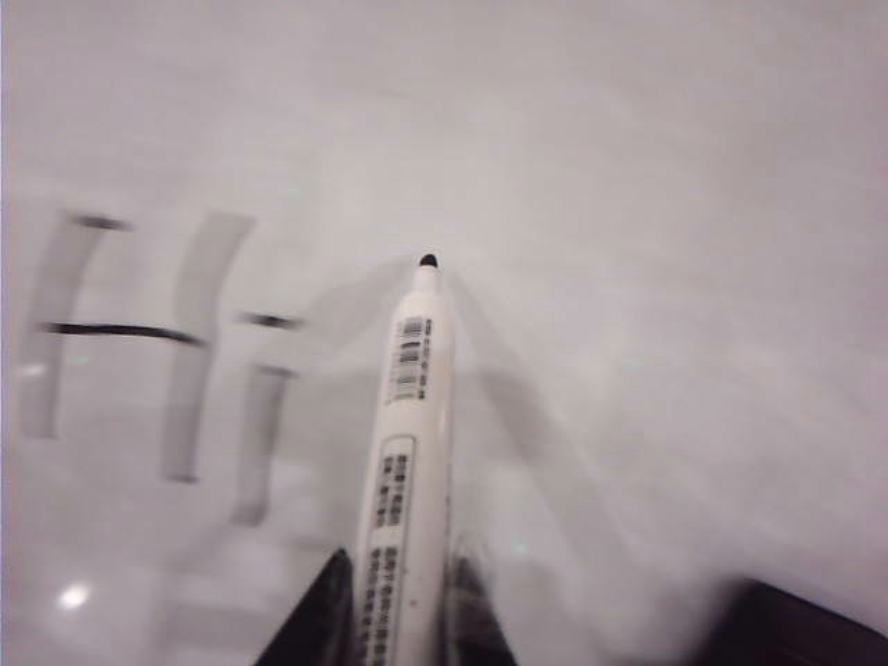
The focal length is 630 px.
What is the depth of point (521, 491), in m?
0.19
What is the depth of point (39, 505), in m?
0.23
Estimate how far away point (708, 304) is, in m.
0.17
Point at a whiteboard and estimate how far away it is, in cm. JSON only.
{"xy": [668, 278], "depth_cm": 16.7}
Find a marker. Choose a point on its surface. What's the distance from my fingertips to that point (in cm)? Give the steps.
Where the fingertips would meet: at (393, 576), depth ≈ 9.6 cm
Marker: at (404, 457), depth ≈ 10.8 cm
Ahead = object depth - fingertip depth = 10.8 - 9.6 = 1.2 cm
Right of the fingertips ≈ 0.1 cm
Down from the fingertips ≈ -1.6 cm
Straight-line distance = sqrt(ahead^2 + right^2 + down^2) = sqrt(1.2^2 + 0.1^2 + (-1.6)^2) = 2.0 cm
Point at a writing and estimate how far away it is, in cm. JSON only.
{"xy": [153, 335], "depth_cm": 19.6}
